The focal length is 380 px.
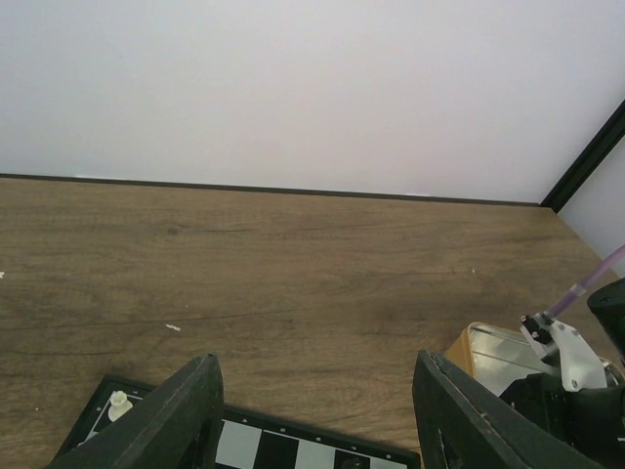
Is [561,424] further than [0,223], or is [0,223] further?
[0,223]

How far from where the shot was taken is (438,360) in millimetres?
85

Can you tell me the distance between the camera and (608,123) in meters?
0.707

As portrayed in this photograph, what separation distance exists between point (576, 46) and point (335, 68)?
38.9 cm

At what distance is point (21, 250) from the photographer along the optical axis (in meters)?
0.412

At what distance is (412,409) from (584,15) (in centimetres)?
60.4

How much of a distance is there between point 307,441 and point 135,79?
0.454 m

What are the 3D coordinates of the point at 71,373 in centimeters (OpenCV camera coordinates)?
(-21.5, 11.9, 33.2)

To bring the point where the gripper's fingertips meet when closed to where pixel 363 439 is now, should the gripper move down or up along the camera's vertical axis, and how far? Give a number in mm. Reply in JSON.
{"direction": "down", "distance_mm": 151}

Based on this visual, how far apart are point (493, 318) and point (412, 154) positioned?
302 millimetres

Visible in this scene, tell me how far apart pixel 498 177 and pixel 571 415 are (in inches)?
22.11

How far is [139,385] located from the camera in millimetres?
326

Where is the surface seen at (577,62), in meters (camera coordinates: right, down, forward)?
(0.420, -0.282, 0.607)

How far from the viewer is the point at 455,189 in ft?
2.452

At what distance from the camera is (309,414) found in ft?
1.169

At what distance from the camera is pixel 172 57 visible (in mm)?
464

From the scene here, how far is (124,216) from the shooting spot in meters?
0.486

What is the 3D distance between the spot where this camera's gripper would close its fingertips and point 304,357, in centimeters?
31.8

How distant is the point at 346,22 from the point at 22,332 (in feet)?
1.620

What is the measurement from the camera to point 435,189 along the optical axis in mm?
733

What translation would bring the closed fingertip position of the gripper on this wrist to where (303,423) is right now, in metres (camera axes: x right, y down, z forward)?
(-0.013, 0.135, 0.254)

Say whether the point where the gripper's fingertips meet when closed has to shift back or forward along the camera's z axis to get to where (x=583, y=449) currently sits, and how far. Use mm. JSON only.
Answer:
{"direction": "forward", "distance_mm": 172}

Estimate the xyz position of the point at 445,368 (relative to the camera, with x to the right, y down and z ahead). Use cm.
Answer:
(2.7, 2.8, 8.0)

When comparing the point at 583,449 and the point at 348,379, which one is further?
the point at 348,379

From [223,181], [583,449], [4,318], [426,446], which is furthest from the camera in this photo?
[223,181]

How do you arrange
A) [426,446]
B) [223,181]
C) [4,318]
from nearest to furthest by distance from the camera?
[426,446] < [4,318] < [223,181]

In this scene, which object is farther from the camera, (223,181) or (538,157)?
(538,157)
